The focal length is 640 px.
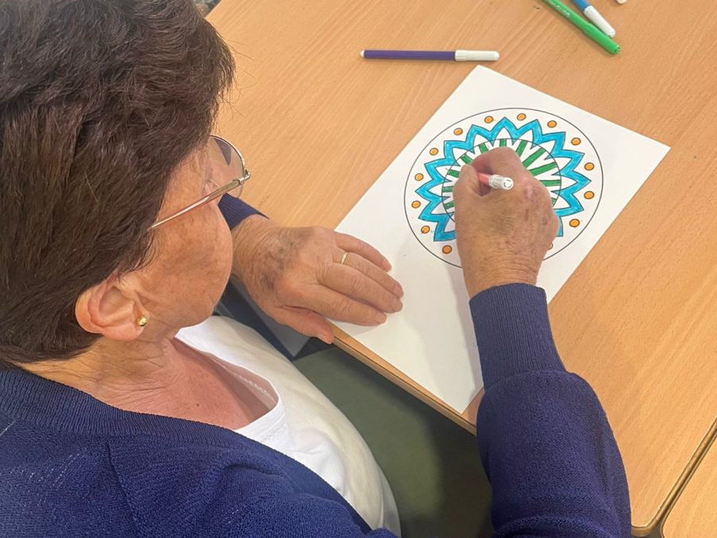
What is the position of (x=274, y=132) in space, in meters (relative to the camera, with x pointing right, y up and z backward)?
(-0.13, 0.21, -0.99)

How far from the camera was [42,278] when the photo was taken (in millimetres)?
474

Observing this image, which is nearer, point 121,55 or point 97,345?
point 121,55

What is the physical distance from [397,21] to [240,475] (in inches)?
29.9

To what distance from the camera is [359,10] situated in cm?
107

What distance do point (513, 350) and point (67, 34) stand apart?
51 centimetres

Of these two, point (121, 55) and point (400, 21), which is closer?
point (121, 55)

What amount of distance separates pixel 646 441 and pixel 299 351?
591 millimetres

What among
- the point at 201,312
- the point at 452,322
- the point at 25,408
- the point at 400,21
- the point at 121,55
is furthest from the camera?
the point at 400,21

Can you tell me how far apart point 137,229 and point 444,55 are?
62cm

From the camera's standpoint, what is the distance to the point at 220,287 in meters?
0.66

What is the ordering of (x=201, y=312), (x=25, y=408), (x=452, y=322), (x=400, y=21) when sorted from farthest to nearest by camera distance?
(x=400, y=21) > (x=452, y=322) > (x=201, y=312) > (x=25, y=408)

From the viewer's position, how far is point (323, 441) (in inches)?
31.1

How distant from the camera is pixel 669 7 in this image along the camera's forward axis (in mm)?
919

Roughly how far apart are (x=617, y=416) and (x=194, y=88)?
0.53 m

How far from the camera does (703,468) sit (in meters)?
0.63

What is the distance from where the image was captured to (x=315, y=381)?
1.07 metres

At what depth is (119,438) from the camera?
553 millimetres

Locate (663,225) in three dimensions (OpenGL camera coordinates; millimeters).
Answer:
(363, 52, -761)

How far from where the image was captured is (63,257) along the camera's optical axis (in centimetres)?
47

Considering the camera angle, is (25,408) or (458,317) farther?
(458,317)

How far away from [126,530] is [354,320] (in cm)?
37

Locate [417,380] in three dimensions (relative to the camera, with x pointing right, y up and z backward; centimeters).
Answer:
(7, -13, -75)
